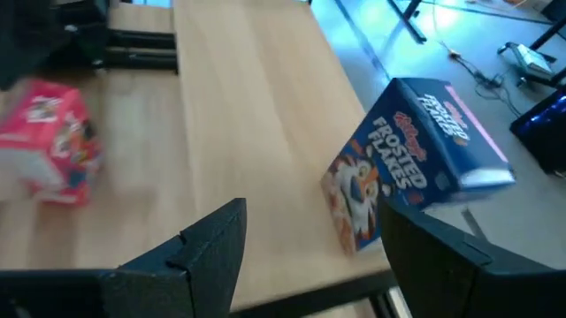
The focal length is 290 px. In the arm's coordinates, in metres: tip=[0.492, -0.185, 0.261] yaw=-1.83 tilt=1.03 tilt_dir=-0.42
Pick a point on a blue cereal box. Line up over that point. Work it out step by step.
Blue cereal box: pixel (421, 157)
Where the gripper would land: (259, 283)
Offset right in the picture: about 0.062 m
Offset up in the picture: about 0.041 m
Picture right, in the arm's axes = (cos(yaw), sin(yaw)) = (cos(-1.83), sin(-1.83)) = (-0.256, -0.967)
Picture up, in the arm's axes = (-sin(yaw), cos(yaw)) = (0.967, -0.256)
Move = offset right * picture right + offset up * picture up = 0.062 * (-0.256, -0.967) + 0.041 * (0.967, -0.256) = (0.024, -0.070) m
Target = tip + move = (0.492, -0.185) + (0.024, -0.070) = (0.516, -0.255) m
Distance to move = sqrt(0.024^2 + (-0.070)^2) = 0.074 m
Already lined up (within 0.02 m)? 0.074 >= 0.02, so no
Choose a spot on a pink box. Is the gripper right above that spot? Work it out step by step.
Pink box: pixel (49, 142)
Where the gripper would land: (259, 283)
Offset right in the picture: about -0.185 m
Offset up in the picture: about 0.106 m
Picture right, in the arm's axes = (cos(yaw), sin(yaw)) = (cos(-1.83), sin(-1.83)) = (-0.256, -0.967)
Picture up, in the arm's axes = (-sin(yaw), cos(yaw)) = (0.967, -0.256)
Move = offset right * picture right + offset up * picture up = -0.185 * (-0.256, -0.967) + 0.106 * (0.967, -0.256) = (0.150, 0.152) m
Target = tip + move = (0.492, -0.185) + (0.150, 0.152) = (0.642, -0.033) m
Distance to move = sqrt(0.150^2 + 0.152^2) = 0.214 m
Lined up (within 0.02 m)? 0.214 >= 0.02, so no
